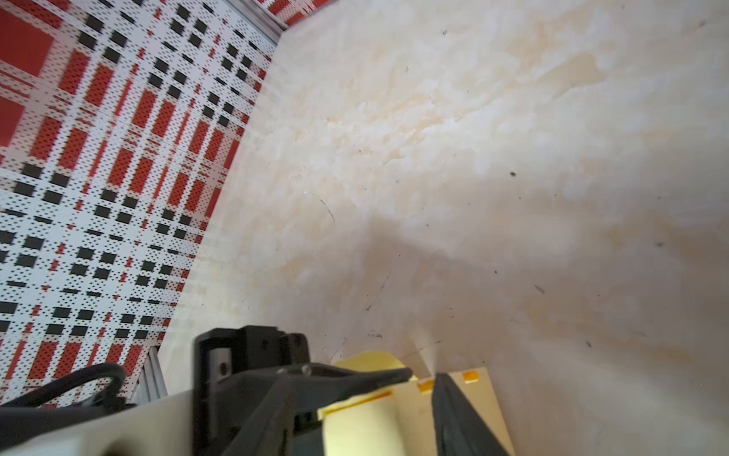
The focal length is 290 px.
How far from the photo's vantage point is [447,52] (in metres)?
0.285

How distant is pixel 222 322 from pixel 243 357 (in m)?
0.318

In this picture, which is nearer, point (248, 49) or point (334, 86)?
point (334, 86)

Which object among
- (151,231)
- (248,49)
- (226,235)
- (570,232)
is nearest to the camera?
(570,232)

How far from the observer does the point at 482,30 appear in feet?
0.865

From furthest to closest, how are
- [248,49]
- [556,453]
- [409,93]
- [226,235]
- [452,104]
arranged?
[248,49]
[226,235]
[409,93]
[452,104]
[556,453]

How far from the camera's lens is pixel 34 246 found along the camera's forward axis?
0.486 metres

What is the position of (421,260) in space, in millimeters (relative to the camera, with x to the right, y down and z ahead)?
(47, 25, 236)

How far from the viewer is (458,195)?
231 mm

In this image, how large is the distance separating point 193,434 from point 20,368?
26.18 inches

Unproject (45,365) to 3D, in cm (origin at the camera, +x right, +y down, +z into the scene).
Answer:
(-59.6, 24.0, 52.1)

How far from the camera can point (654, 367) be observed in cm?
13.6

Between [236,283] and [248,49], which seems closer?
[236,283]

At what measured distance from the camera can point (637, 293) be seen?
0.482 feet

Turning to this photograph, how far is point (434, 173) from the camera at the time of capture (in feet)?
0.829

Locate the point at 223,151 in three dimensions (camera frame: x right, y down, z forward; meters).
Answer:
(-0.329, -0.167, 0.665)

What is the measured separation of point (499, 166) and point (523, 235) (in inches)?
2.11

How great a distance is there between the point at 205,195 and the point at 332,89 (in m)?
0.416

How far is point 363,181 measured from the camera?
31.2 cm

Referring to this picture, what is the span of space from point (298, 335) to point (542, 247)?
16.5 centimetres

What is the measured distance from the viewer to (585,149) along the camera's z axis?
181mm

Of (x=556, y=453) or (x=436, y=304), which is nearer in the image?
(x=556, y=453)

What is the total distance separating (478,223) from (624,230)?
0.080 m
